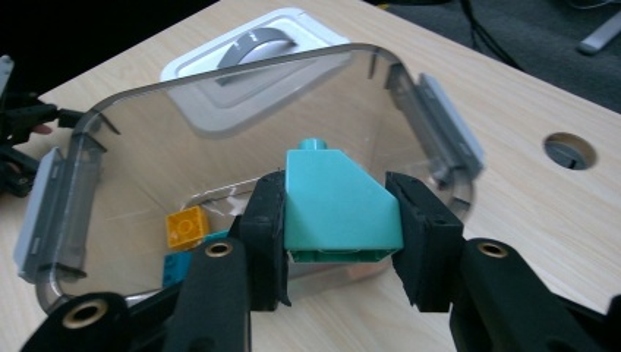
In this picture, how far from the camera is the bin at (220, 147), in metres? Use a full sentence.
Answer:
The camera sees the bin at (220, 147) at a depth of 0.302 m.
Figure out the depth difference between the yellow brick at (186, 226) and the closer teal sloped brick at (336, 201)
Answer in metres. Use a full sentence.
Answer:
The depth offset of the yellow brick at (186, 226) relative to the teal sloped brick at (336, 201) is 0.204 m.
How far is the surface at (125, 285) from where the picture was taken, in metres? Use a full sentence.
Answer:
Measured from the camera, the surface at (125, 285) is 0.220 m away.
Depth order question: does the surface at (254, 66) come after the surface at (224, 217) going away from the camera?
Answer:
nope
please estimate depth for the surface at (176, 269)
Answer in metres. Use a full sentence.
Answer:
Looking through the camera, the surface at (176, 269) is about 0.257 m away.
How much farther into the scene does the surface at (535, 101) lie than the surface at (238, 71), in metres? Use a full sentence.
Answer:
The depth gap between the surface at (238, 71) and the farther surface at (535, 101) is 0.128 m.
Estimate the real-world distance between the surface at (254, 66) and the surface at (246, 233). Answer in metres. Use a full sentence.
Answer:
The distance from the surface at (254, 66) to the surface at (246, 233) is 0.198 m.
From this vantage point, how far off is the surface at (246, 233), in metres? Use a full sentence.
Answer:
The distance between the lens and the surface at (246, 233) is 0.074 m.
